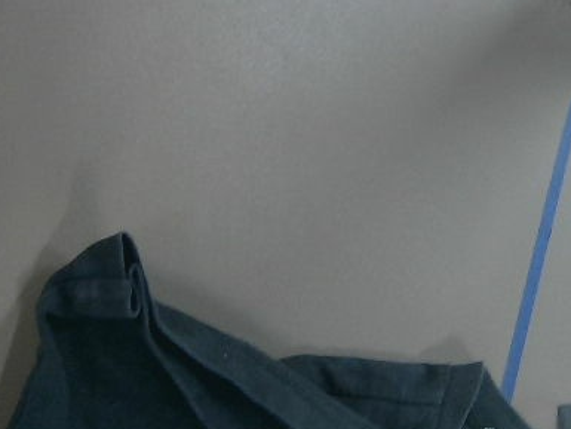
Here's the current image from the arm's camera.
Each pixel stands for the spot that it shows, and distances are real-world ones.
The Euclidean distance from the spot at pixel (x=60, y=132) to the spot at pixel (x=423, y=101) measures one hundred eighty-two millimetres.
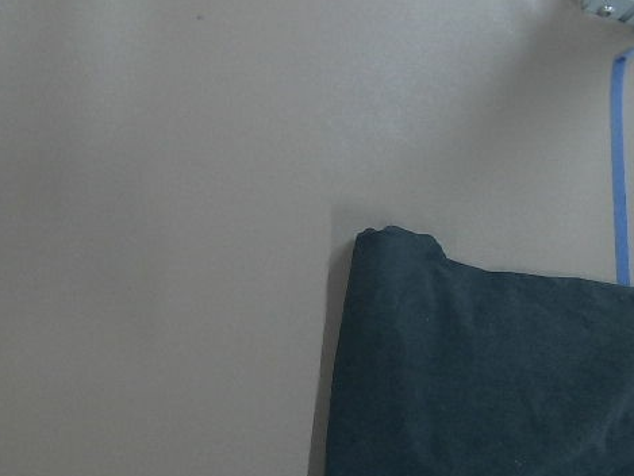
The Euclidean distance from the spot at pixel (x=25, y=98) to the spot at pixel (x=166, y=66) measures seventy-two millimetres.
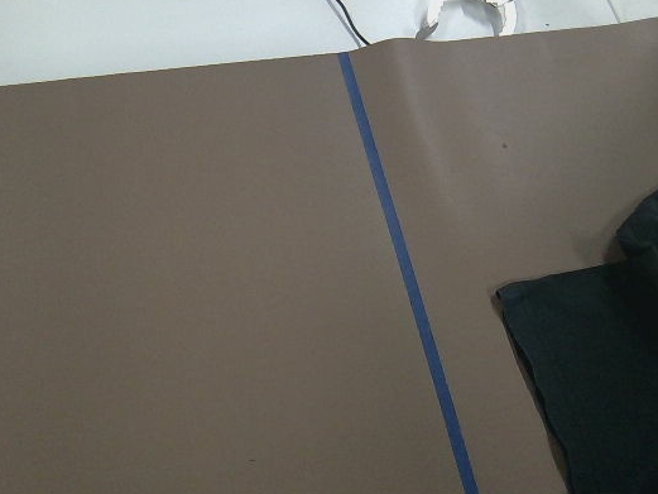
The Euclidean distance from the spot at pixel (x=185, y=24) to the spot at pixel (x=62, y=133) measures two hundred forty-nine millimetres.
